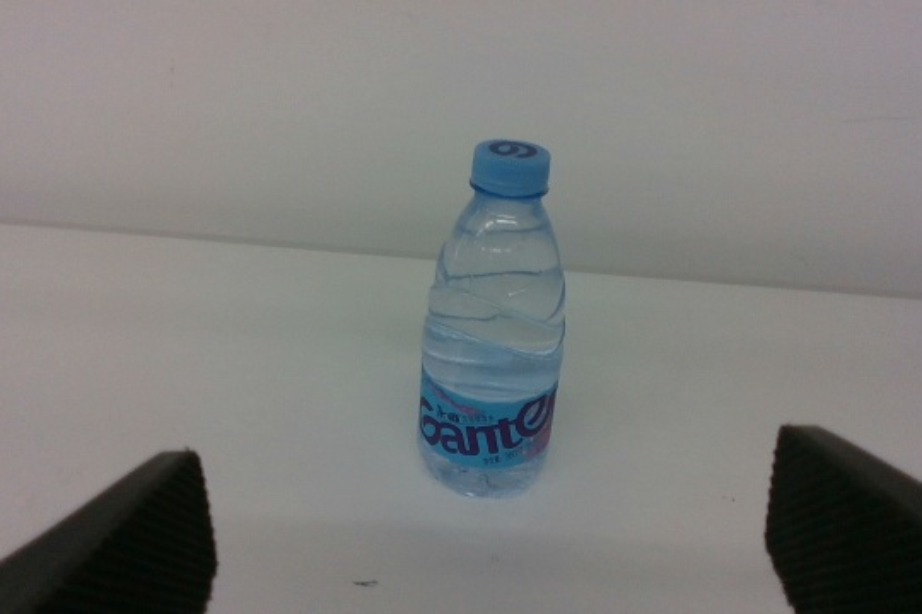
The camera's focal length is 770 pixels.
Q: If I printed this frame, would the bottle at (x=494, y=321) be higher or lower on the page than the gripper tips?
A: higher
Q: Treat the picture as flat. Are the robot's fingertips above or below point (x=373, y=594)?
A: above
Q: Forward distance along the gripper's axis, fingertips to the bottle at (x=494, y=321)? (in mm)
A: 208 millimeters
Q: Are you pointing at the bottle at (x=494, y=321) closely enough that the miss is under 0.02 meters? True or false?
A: false
